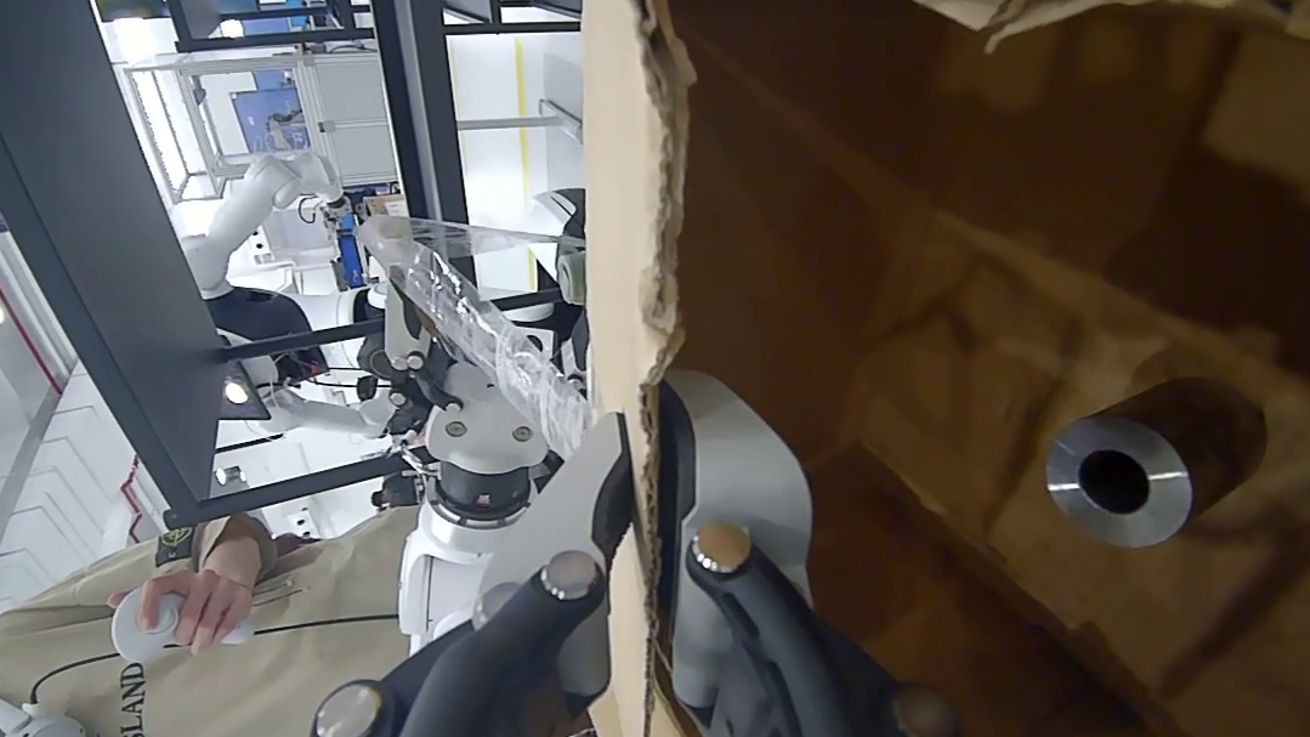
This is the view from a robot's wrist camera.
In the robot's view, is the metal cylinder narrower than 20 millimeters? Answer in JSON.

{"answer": false}

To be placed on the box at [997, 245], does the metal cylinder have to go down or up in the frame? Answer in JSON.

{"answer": "up"}

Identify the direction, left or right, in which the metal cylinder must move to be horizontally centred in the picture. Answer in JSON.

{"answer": "left"}

